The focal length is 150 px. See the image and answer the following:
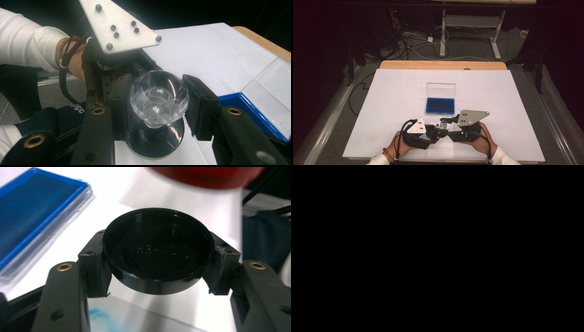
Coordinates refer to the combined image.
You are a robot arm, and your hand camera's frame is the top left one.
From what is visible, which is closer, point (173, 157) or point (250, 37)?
point (173, 157)

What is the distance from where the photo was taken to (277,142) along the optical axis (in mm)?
60

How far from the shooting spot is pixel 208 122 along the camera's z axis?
0.255 ft

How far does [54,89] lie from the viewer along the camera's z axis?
1.176 metres

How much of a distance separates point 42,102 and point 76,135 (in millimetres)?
1261

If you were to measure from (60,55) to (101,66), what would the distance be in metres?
0.117

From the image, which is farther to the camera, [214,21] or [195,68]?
[214,21]

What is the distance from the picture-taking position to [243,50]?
0.420 meters

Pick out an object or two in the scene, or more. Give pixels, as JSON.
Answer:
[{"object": "blue case", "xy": [250, 113]}]

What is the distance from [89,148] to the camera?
5.1 centimetres

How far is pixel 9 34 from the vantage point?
0.244 m

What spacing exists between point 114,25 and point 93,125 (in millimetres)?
97

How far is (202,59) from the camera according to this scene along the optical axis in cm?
38.3

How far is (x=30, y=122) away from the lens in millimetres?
286

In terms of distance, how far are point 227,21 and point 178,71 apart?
4.166 ft

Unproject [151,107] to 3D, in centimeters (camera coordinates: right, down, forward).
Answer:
(0.3, 1.3, 7.8)

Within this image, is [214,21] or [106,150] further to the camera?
[214,21]

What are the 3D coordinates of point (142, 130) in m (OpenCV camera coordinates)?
(-0.001, 0.032, 0.099)
